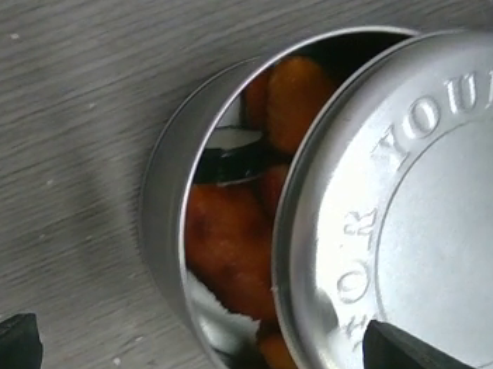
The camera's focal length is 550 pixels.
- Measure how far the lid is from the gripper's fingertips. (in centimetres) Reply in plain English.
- 8.2 centimeters.
